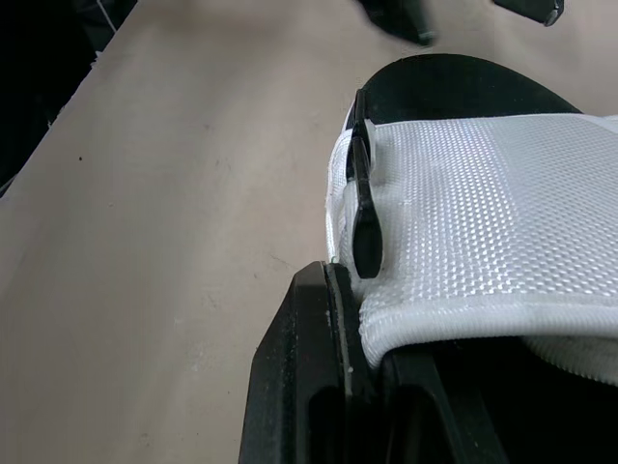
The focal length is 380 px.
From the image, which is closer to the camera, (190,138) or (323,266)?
(323,266)

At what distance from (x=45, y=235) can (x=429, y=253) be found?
0.462 feet

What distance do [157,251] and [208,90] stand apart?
9.2 cm

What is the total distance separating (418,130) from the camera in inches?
4.10

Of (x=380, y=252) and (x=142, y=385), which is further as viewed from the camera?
(x=142, y=385)

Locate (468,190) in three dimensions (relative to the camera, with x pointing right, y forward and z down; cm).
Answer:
(3.5, 8.2, -0.9)

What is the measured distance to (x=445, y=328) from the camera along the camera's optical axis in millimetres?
59

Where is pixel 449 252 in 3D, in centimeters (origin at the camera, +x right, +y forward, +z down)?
(2.5, 6.8, 0.4)

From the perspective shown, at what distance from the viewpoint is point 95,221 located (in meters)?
0.143

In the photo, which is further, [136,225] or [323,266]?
[136,225]

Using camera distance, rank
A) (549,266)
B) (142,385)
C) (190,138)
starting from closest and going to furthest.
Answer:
(549,266)
(142,385)
(190,138)

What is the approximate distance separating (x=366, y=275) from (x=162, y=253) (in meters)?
0.092

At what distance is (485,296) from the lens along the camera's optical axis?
6.0 centimetres

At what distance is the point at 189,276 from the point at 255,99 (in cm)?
9.6

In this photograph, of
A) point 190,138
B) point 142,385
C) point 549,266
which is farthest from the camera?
point 190,138

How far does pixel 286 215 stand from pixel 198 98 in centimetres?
8.4

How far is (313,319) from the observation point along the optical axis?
2.47 inches

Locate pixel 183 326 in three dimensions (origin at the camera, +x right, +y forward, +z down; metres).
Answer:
(-0.040, 0.119, 0.030)

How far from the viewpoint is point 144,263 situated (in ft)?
0.435

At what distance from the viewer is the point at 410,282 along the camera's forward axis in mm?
65

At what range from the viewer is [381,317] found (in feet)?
0.202

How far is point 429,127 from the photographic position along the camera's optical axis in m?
0.105

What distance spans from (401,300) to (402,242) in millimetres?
13
